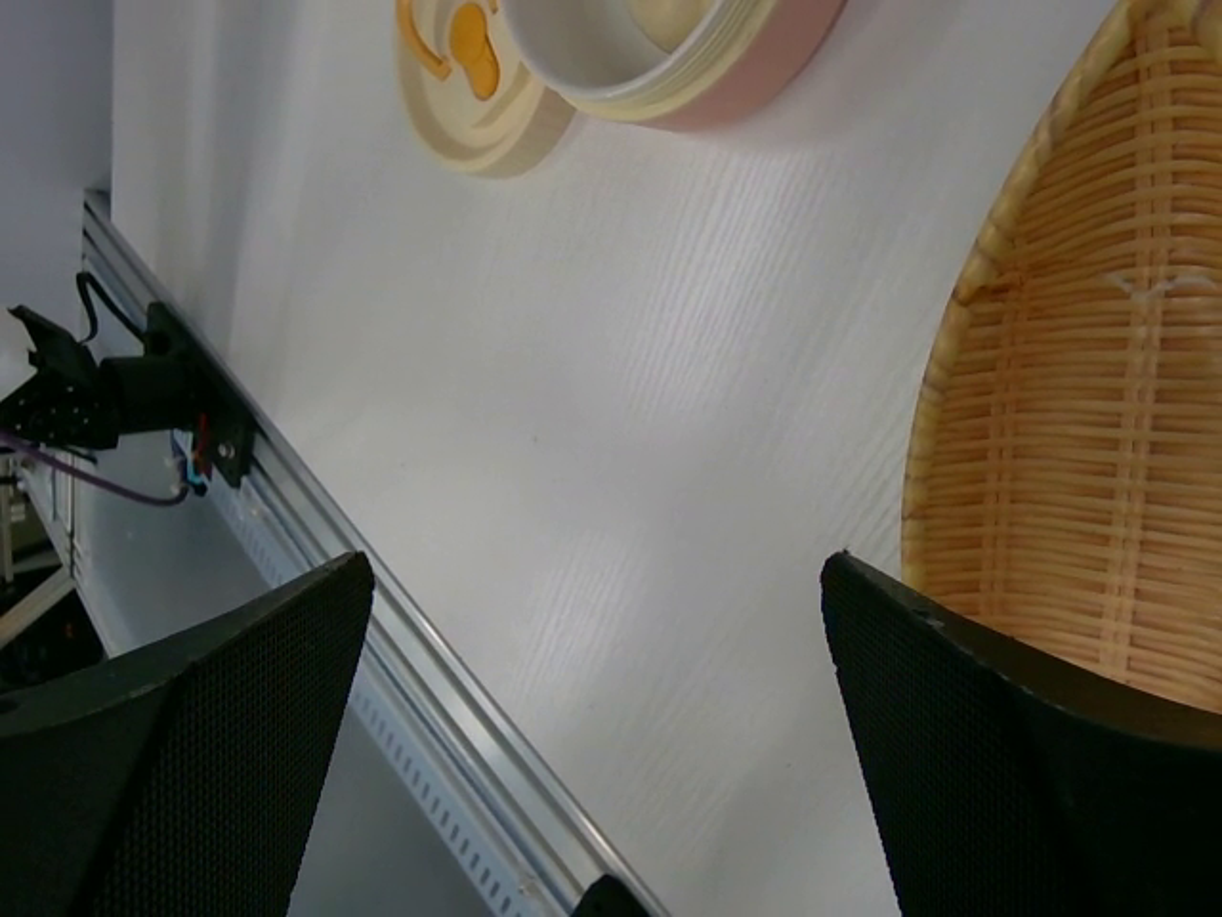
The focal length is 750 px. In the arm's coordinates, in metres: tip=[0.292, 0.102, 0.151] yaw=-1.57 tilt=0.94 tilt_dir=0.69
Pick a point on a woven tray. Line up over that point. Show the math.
Woven tray: pixel (1062, 488)
Spot straight below the gripper: (866, 466)
Gap right in the picture ≈ 0.060 m
Gap up in the picture ≈ 0.004 m
Picture right, in the arm's axes = (cos(yaw), sin(yaw)) = (cos(-1.57), sin(-1.57)) = (0.001, -1.000)
Picture up, in the arm's axes = (-sin(yaw), cos(yaw)) = (1.000, 0.001)
Move = gap right × picture right + gap up × picture up = 0.060 × (0.001, -1.000) + 0.004 × (1.000, 0.001) = (0.004, -0.060) m
Goal = tip + move = (0.292, 0.102) + (0.004, -0.060) = (0.296, 0.042) m
Distance to move = √(0.004² + (-0.060)²) = 0.060 m
Lined up before the move (within 0.02 m)? 0.060 ≥ 0.02, so no
